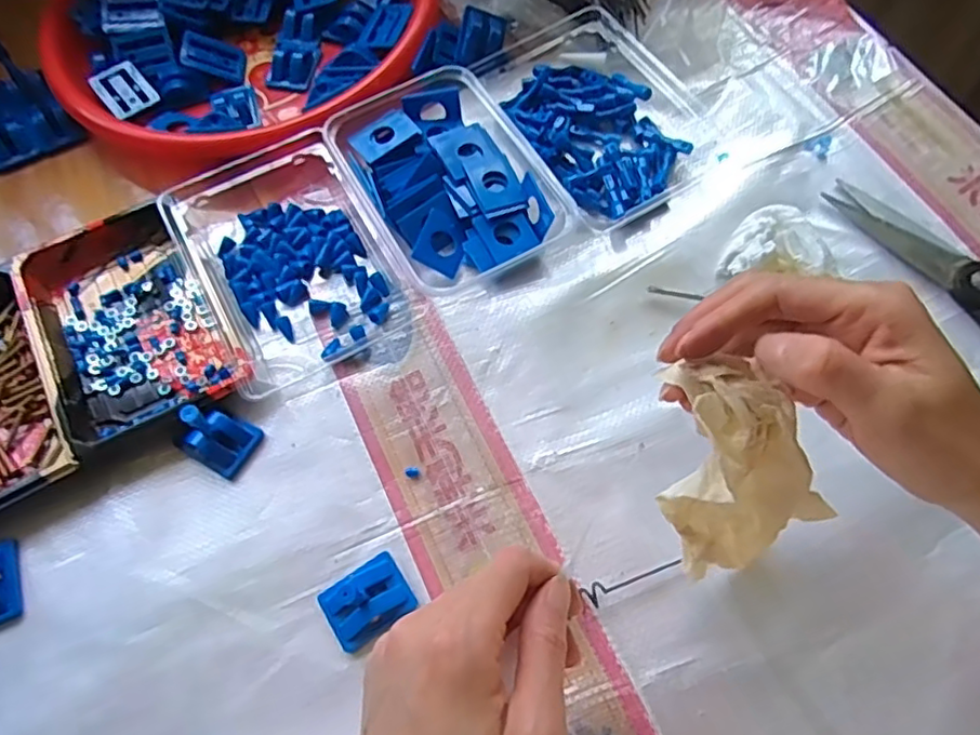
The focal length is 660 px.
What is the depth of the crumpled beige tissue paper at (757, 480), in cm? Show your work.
Edges: (675, 362), (753, 561)
Physical size ≈ 9.8 cm
Size in pixels = √((753 - 675)² + (561 - 362)²) = 214 px
Depth = focal length × physical size / size in pixels = 660 × 9.8 / 214 = 30.2 cm
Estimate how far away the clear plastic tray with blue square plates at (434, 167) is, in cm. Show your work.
Edges: (392, 90), (508, 270)
Physical size ≈ 14.3 cm
Size in pixels = √((508 - 392)² + (270 - 90)²) = 214 px
Depth = focal length × physical size / size in pixels = 660 × 14.3 / 214 = 44.1 cm
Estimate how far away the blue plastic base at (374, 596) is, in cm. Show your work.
Edges: (330, 627), (405, 577)
Physical size ≈ 4.7 cm
Size in pixels = √((405 - 330)² + (627 - 577)²) = 90 px
Depth = focal length × physical size / size in pixels = 660 × 4.7 / 90 = 34.5 cm
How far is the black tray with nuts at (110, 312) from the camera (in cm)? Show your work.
Edges: (83, 228), (159, 417)
Physical size ≈ 12.8 cm
Size in pixels = √((159 - 83)² + (417 - 228)²) = 204 px
Depth = focal length × physical size / size in pixels = 660 × 12.8 / 204 = 41.4 cm
